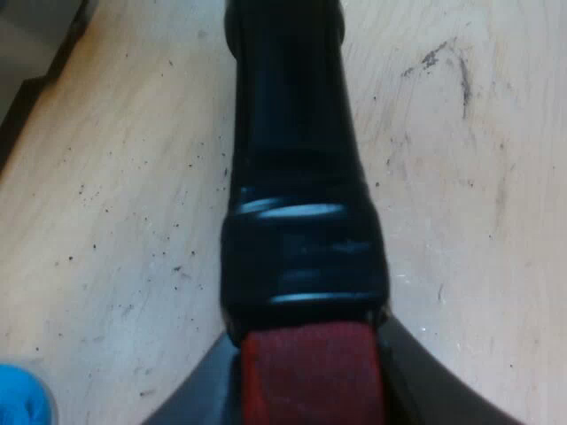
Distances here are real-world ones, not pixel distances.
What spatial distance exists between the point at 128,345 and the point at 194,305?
0.105 feet

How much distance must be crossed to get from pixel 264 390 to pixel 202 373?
12 millimetres

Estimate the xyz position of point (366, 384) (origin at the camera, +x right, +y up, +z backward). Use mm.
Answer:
(12, -24, -83)

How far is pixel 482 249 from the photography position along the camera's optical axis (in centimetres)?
24.1

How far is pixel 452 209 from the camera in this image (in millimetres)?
249

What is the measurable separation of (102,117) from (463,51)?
188mm

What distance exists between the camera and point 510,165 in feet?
0.839

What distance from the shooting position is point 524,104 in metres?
0.268

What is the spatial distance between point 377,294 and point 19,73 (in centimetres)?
23.2

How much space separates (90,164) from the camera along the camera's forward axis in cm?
26.3

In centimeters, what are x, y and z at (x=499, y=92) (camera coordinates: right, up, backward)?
(10.4, 6.7, -27.0)

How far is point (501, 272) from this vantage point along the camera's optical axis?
0.778 ft

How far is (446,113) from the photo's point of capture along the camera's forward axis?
26.7 cm

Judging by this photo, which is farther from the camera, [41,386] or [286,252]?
[41,386]

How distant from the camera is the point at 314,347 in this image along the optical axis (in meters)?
0.085

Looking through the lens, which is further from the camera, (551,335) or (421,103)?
(421,103)

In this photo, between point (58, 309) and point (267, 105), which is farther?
point (58, 309)

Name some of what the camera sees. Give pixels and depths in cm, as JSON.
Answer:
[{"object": "wooden table", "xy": [115, 221], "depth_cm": 25.2}]
